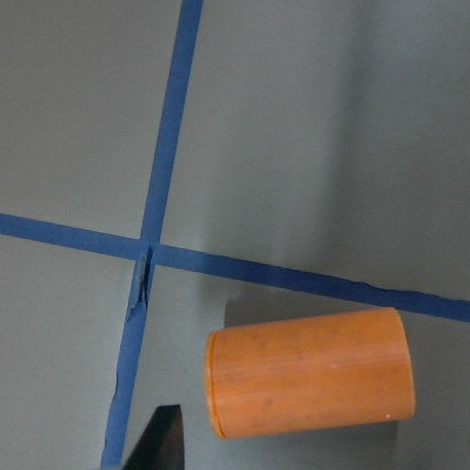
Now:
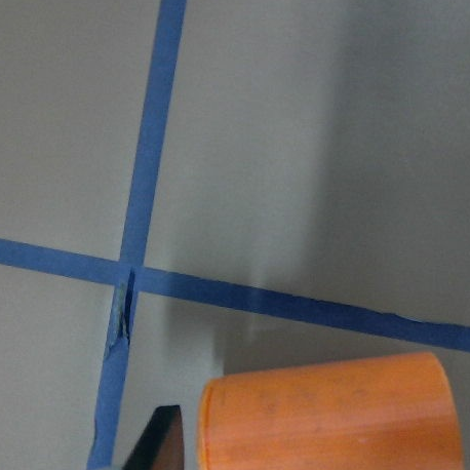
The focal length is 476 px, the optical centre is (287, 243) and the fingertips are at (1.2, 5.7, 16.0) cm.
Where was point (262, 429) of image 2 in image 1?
[255, 360]
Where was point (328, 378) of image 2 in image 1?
[309, 323]
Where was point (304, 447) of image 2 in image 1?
[288, 373]
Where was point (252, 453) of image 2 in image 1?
[248, 378]
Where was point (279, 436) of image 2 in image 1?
[269, 365]
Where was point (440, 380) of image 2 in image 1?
[397, 326]
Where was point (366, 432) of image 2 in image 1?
[338, 361]
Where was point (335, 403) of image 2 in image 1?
[313, 339]
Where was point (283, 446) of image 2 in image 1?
[272, 372]
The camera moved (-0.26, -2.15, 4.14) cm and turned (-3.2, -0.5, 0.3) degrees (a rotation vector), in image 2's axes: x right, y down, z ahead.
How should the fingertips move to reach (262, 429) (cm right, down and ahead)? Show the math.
In image 1: (255, 360)
Lens distortion: small
With the camera's turn undone = (255, 360) rotated by (3.2, 0.5, -0.3) degrees = (260, 332)
Disparity in y = 332 - 429 = -97 px
Pixels from centre = 332 - 243 = 89 px
Depth = (focal length * move down - pixels from centre * move ahead) / disparity = (476 * (-2.15) - 89 * 4.14) / (-97) = (-1023.4 - 368.46) / (-97) = -1391.86 / (-97) = 14.3 cm
Right of the camera = (x - centre x) * depth / focal length = (262 - 287) * 14.3 / 476 = -0.8 cm
Down from the camera = (y - centre y) * depth / focal length = (429 - 243) * 14.3 / 476 = 5.6 cm
From the fingertips = (right, down, depth) - fingertips = (-0.8, 5.6, 14.3) - (1.2, 5.7, 16.0) = (-2.0, -0.1, -1.7) cm
Is that point where the fingertips would close? yes
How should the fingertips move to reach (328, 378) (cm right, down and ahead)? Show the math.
In image 1: (309, 323)
Lens distortion: small
With the camera's turn undone = (309, 323) rotated by (3.2, 0.5, -0.3) degrees = (313, 296)
Disparity in y = 296 - 378 = -82 px
Pixels from centre = 296 - 243 = 53 px
Depth = (focal length * move down - pixels from centre * move ahead) / disparity = (476 * (-2.15) - 53 * 4.14) / (-82) = (-1023.4 - 219.42) / (-82) = -1242.82 / (-82) = 15.2 cm
Right of the camera = (x - centre x) * depth / focal length = (328 - 287) * 15.2 / 476 = 1.3 cm
Down from the camera = (y - centre y) * depth / focal length = (378 - 243) * 15.2 / 476 = 4.3 cm
From the fingertips = (right, down, depth) - fingertips = (1.3, 4.3, 15.2) - (1.2, 5.7, 16.0) = (0.1, -1.4, -0.8) cm
Is that point where the fingertips would close? maybe
